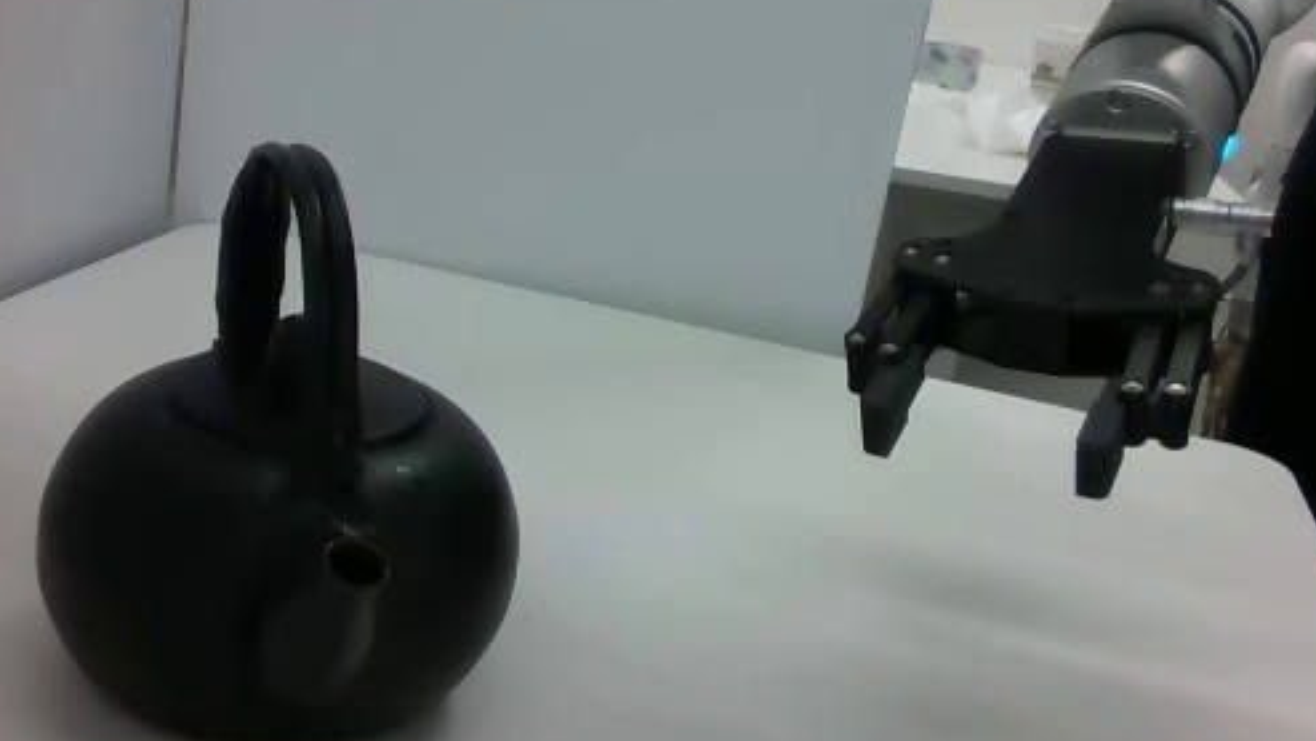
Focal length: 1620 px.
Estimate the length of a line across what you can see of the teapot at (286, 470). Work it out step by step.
Real size ≈ 12.2 cm
Endpoints: (138, 376), (504, 609)
Size in the image = √((504 - 138)² + (609 - 376)²) = 434 px
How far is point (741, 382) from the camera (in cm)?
80.9
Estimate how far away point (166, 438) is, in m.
0.43
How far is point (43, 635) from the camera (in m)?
0.49
